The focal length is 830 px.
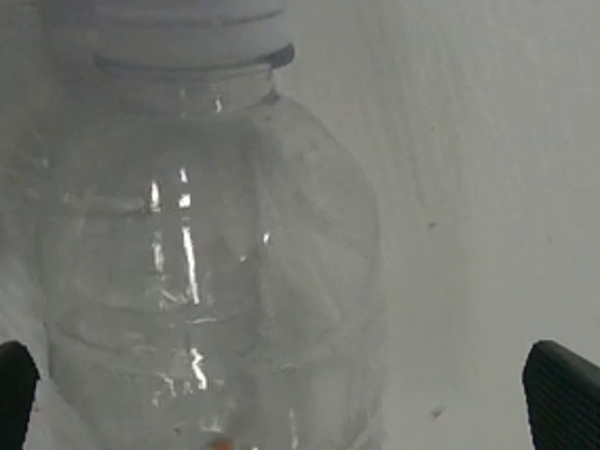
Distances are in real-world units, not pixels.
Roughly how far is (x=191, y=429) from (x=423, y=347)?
73 millimetres

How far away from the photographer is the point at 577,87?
8.58 inches

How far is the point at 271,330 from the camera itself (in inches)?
7.56

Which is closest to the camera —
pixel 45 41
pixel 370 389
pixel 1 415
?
pixel 1 415

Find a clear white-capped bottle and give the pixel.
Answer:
[216,381]

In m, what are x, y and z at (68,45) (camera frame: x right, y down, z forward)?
(-0.044, -0.034, 0.160)

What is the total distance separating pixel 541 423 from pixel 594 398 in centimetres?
2.4

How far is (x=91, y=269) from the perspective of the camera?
0.566ft

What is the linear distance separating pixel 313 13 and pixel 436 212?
0.208 feet

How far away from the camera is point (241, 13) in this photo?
6.78 inches

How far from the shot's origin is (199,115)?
0.175 m

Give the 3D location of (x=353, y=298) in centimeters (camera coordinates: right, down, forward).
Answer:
(1.4, 1.9, 20.9)

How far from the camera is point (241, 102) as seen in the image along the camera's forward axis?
0.178m

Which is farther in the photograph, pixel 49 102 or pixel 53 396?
pixel 53 396

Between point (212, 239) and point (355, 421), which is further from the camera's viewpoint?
point (355, 421)

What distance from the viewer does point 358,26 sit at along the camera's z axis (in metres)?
0.184

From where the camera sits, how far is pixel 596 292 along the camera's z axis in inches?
9.91
